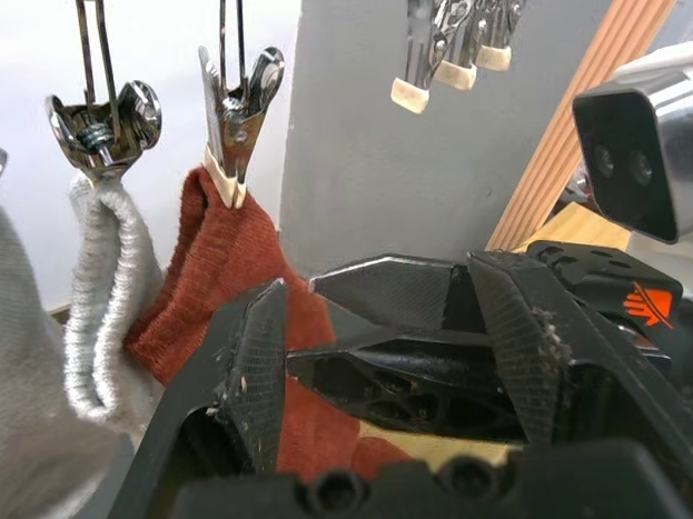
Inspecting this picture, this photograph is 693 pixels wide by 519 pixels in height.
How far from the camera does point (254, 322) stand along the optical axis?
86mm

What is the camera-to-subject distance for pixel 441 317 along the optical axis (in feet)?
0.489

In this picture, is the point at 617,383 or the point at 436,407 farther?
the point at 436,407

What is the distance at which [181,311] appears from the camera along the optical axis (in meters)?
0.129

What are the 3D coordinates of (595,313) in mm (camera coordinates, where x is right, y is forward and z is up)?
(42, 74, -9)

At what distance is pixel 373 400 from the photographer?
10.4 centimetres

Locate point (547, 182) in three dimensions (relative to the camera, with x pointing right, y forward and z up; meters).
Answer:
(0.213, 0.460, 0.081)

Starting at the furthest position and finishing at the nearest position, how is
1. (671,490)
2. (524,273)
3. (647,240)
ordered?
(647,240) → (524,273) → (671,490)

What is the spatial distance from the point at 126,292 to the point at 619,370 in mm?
117

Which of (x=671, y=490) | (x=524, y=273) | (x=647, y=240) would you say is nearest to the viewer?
(x=671, y=490)

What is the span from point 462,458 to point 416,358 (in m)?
0.040

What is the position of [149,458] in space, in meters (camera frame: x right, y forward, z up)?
(-0.028, 0.062, -0.028)

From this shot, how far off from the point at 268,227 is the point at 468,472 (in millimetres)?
97

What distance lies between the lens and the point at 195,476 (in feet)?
0.213

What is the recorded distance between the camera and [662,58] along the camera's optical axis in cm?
10.5

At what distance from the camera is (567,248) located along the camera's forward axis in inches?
5.17

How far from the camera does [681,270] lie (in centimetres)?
11.5

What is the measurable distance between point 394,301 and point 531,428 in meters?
0.074

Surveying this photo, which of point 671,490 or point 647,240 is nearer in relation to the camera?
point 671,490

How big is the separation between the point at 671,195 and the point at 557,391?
2.62 inches

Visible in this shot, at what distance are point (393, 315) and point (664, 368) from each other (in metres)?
0.076

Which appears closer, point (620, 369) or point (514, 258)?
point (620, 369)

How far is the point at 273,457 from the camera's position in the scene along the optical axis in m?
0.084
